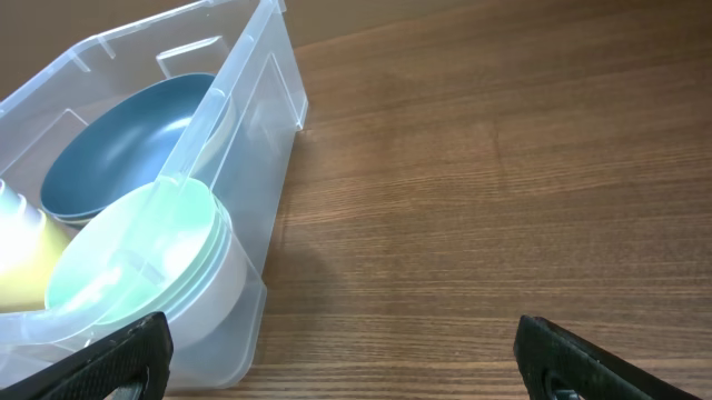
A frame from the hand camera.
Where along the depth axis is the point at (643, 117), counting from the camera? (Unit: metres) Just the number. 0.291
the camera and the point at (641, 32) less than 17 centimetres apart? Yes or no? No.
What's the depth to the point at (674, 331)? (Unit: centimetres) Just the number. 18.8
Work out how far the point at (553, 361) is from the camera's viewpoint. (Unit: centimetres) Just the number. 7.9
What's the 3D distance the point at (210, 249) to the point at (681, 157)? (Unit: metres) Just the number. 0.319
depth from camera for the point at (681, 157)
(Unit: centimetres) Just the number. 25.7
